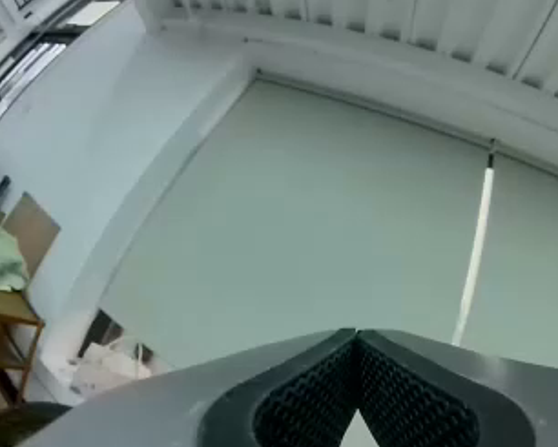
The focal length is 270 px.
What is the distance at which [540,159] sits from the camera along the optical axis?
3.986ft

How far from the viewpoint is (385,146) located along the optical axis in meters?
1.471

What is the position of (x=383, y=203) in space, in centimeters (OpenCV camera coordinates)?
(53.5, -10.0, 134.5)

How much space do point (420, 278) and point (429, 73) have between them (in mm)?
1153

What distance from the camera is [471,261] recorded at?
3.726 ft

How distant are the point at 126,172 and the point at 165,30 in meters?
1.541

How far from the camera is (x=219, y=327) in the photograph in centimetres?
129.1

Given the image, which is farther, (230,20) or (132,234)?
(230,20)

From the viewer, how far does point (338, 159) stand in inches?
59.04

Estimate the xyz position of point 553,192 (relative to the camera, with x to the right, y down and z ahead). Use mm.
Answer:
(1615, -155, 1131)

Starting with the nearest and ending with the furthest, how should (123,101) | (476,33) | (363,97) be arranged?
1. (476,33)
2. (363,97)
3. (123,101)

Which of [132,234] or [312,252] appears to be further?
[132,234]

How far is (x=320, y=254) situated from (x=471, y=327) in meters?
0.796

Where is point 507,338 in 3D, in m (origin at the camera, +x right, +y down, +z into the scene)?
(1.022, 0.576, 0.966)

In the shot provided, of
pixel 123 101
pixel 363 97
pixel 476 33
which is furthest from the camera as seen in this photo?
pixel 123 101

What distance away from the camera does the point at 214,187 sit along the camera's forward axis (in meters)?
1.592

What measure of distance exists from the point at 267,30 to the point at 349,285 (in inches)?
68.08

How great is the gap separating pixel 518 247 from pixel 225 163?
1.715 meters

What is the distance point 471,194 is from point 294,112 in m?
1.194

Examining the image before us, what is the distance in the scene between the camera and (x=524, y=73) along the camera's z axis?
3.565ft

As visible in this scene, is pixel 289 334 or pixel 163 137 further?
pixel 163 137

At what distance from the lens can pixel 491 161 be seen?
4.257ft

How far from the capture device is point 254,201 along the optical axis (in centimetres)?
150.0
